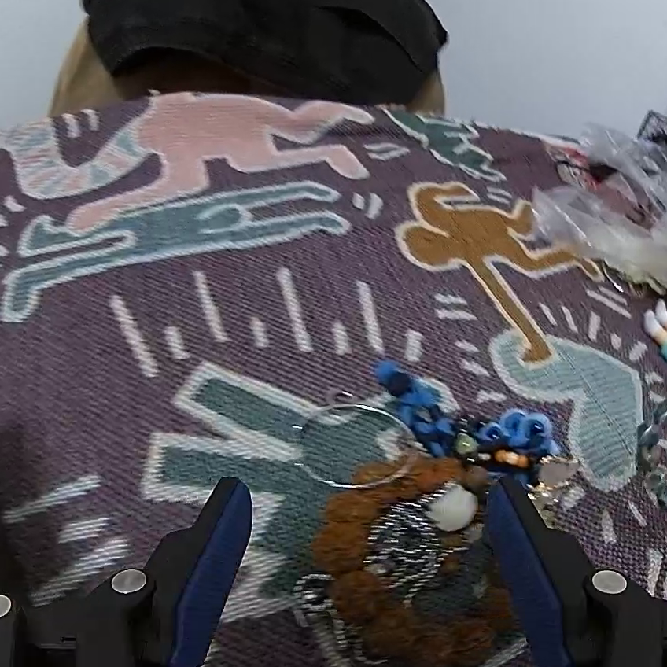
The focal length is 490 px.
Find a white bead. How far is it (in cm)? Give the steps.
Position in the image: (455, 506)
Edge pixels: (438, 529), (468, 490)
Apparent size = √((468 - 438)² + (529 - 490)²) = 49 px
Real size ≈ 1.8 cm
Depth = focal length × real size / apparent size = 490 × 1.8 / 49 = 18.0 cm
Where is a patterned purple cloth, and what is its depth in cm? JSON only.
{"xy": [136, 290], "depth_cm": 23.7}
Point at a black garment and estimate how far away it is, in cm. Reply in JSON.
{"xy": [303, 20], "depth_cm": 48.8}
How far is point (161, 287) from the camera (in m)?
0.24
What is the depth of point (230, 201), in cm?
30.5
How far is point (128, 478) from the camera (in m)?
0.17
